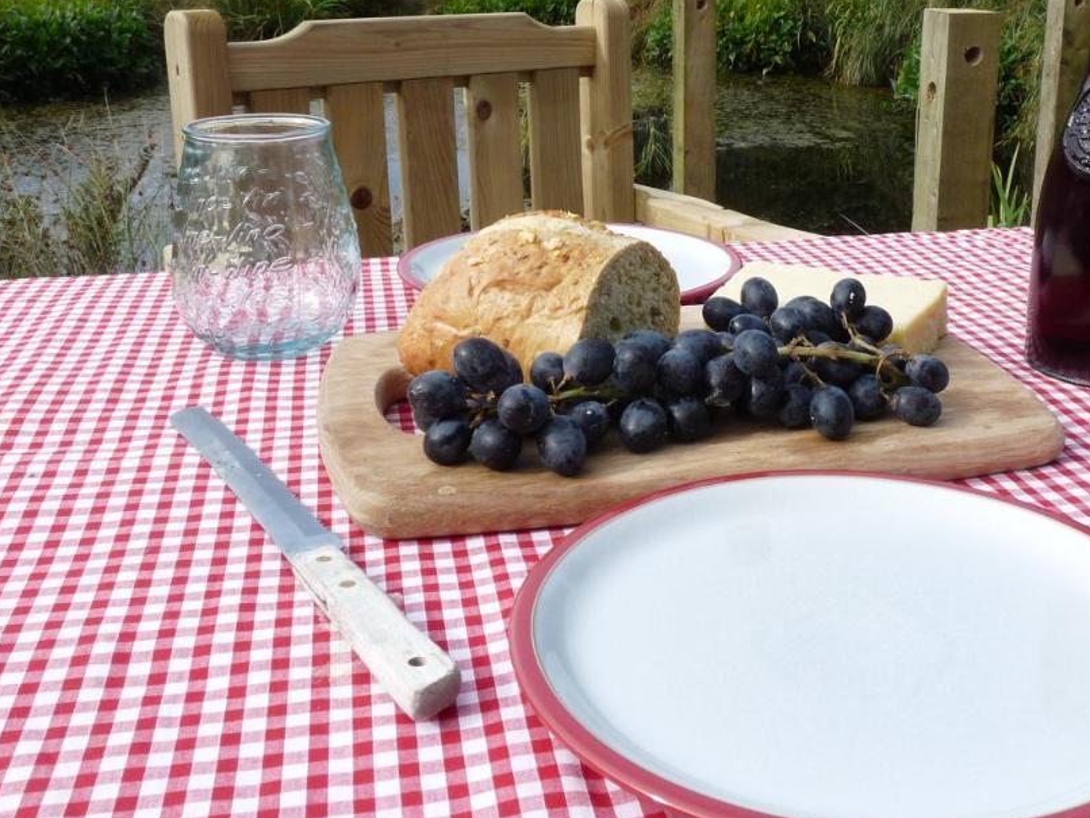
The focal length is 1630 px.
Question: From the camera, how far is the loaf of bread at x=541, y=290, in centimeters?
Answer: 77.3 cm.

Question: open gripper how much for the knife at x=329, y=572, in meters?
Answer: Somewhere near 0.019 m.

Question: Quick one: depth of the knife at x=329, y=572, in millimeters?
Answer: It's about 608 mm away.

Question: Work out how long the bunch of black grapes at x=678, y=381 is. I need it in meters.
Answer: About 0.230 m, I think.

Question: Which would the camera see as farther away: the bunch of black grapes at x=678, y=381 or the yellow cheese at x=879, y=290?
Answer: The yellow cheese, it's more distant.

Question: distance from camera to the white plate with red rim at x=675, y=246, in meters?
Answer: Looks like 1.014 m.

